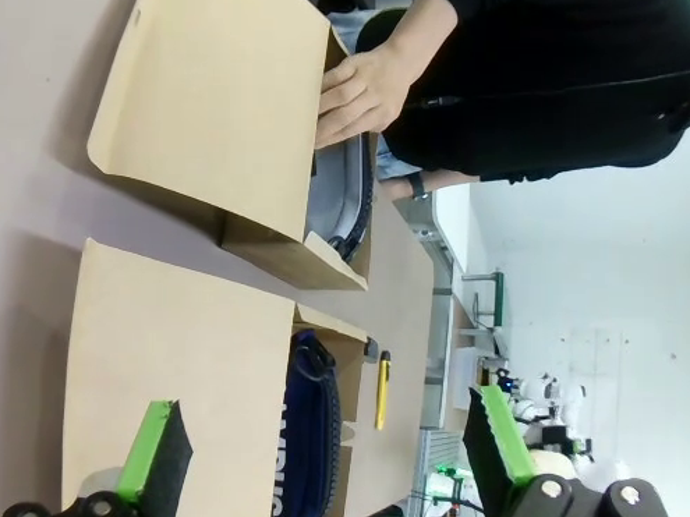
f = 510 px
(1) How much farther into the scene does the navy pouch located at column 304, row 436 lie than the surface at column 46, row 382? Use a full sentence.
Solution: Measured from the camera, the navy pouch located at column 304, row 436 sits behind the surface at column 46, row 382 by 196 millimeters.
(2) Find the real distance, not the image one, between the surface at column 627, row 225 and the navy pouch located at column 304, row 436. Use a full sentence.
Solution: Between the surface at column 627, row 225 and the navy pouch located at column 304, row 436, the distance is 3682 millimeters.
(3) Need depth of the surface at column 287, row 265 from the camera. Use a full sentence.
Solution: The depth of the surface at column 287, row 265 is 498 millimeters.
(4) Camera-to-surface at column 526, row 287 range? Use a full sentence.
Solution: From the viewpoint of this photo, the surface at column 526, row 287 is 3796 millimeters away.
(5) Tell me the distance from the camera to the surface at column 576, row 310. Use a full sentence.
Solution: The range from the camera to the surface at column 576, row 310 is 3636 millimeters.
(6) State how much farther from the camera the surface at column 627, row 225 is than the surface at column 105, row 156. Use a full sentence.
Solution: In this image, the surface at column 627, row 225 is behind the surface at column 105, row 156 by roughly 3088 millimeters.
